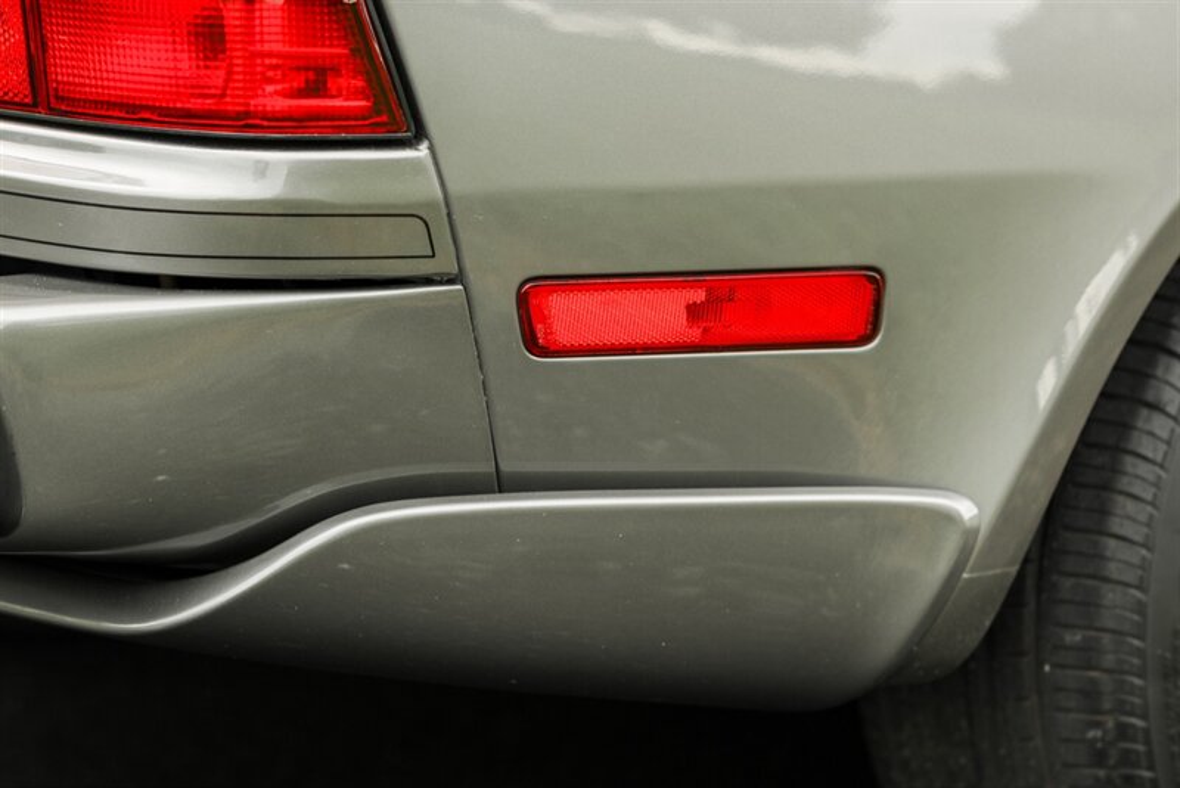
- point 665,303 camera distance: 0.953 m
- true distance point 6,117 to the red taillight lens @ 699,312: 0.301 m
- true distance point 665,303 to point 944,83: 0.147 m
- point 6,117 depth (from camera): 0.942 m
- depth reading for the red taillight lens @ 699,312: 0.955 m
